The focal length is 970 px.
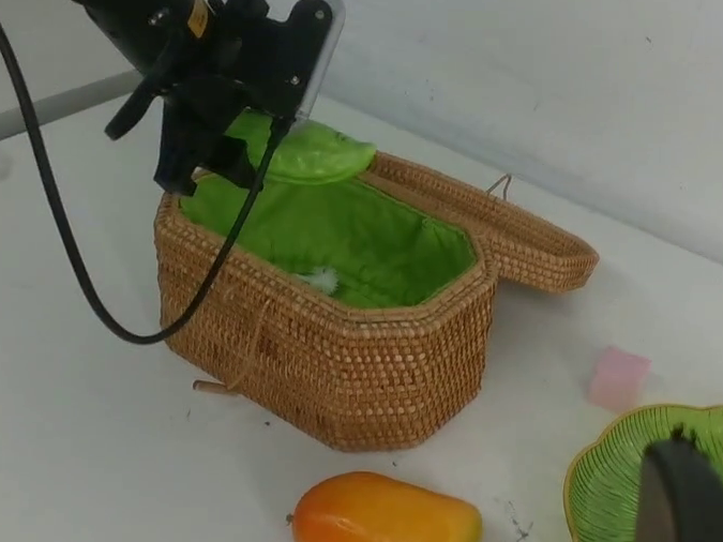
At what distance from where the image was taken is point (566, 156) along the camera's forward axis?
1.030 metres

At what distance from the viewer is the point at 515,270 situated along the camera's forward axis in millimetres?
762

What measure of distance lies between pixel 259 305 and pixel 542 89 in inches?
18.39

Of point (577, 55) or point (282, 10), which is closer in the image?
point (577, 55)

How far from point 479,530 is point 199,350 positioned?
0.279m

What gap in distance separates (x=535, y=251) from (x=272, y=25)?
29.0cm

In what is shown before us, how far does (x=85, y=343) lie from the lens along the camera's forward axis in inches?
32.46

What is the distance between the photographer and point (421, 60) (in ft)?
3.640

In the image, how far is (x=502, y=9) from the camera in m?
1.002

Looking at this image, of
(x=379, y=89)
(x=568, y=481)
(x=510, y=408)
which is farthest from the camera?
(x=379, y=89)

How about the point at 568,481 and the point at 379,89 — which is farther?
the point at 379,89

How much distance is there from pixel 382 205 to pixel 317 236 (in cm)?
7.5

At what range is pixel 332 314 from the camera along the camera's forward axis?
0.651 metres

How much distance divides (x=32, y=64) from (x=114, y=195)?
32.4cm

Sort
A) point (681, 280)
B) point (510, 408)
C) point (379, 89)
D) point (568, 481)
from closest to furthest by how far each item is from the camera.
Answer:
1. point (568, 481)
2. point (510, 408)
3. point (681, 280)
4. point (379, 89)

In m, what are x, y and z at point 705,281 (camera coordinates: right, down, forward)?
(0.327, 0.010, 0.926)

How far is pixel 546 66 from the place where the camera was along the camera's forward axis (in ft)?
3.267

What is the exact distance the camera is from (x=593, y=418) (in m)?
0.765

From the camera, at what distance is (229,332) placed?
735mm

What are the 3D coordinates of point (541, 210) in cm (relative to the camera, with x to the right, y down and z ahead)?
(19.1, -6.4, 103.1)

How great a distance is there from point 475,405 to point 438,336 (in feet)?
0.439

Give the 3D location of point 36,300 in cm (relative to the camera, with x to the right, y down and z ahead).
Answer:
(-29.1, 2.6, 87.3)

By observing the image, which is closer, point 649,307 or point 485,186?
point 649,307
